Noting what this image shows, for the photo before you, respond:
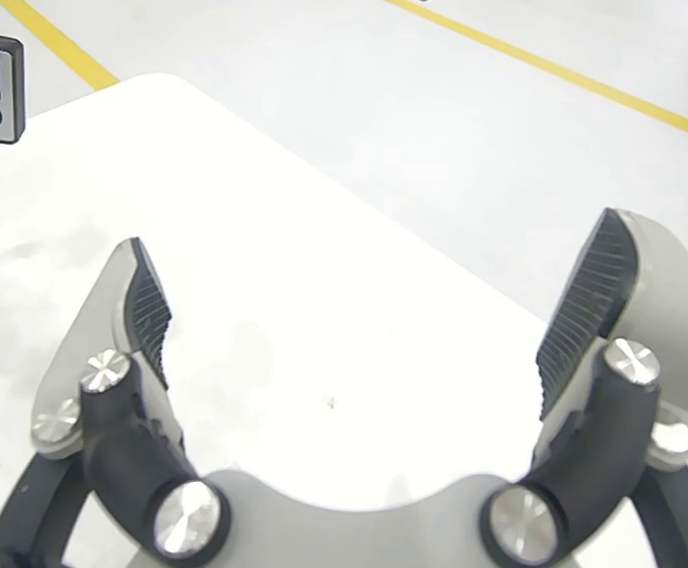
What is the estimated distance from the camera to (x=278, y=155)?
0.523 metres

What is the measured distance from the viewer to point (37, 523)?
0.246ft

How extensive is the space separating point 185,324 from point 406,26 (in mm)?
2152

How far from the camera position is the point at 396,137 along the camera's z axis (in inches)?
62.12

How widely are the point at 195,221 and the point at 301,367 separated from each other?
0.200 m

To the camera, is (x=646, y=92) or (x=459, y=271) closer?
(x=459, y=271)

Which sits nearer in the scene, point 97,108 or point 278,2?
point 97,108

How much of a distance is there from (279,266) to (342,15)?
2.118 metres

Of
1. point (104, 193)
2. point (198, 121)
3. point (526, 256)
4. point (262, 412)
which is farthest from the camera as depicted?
point (526, 256)

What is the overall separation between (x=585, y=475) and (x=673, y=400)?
1.07 inches

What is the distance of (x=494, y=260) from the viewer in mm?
1295

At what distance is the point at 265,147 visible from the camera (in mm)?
530

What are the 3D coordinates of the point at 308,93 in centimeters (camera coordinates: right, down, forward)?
(-14.4, -78.6, 170.6)

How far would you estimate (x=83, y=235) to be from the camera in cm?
45.5

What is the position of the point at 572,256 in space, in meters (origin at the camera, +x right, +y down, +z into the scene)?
(0.691, -0.089, 1.303)

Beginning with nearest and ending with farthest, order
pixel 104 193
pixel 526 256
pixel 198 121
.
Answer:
pixel 104 193 → pixel 198 121 → pixel 526 256

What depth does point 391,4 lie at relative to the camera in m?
2.138

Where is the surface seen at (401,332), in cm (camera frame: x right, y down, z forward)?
(5.2, 3.9, 40.4)

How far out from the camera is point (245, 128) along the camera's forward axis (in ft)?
1.808

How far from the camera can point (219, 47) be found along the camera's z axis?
186.7cm

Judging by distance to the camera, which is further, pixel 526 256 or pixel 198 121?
pixel 526 256

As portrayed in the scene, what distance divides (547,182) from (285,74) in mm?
1145

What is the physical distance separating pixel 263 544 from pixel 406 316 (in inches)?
13.96
